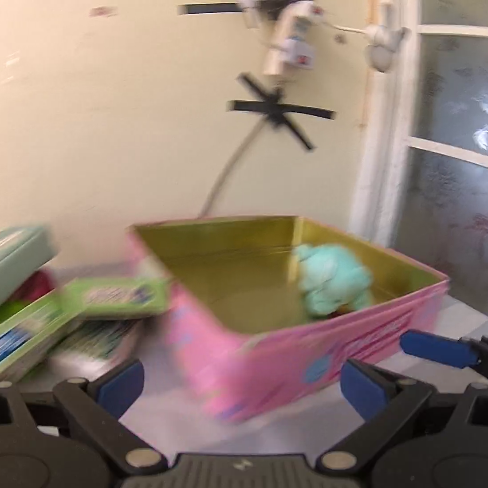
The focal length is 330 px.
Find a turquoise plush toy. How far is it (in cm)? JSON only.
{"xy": [333, 279], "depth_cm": 31.1}
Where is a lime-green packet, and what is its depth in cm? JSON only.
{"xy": [16, 345], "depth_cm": 19.3}
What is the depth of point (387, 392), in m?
0.096
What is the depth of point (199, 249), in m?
0.482
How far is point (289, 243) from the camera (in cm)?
55.8
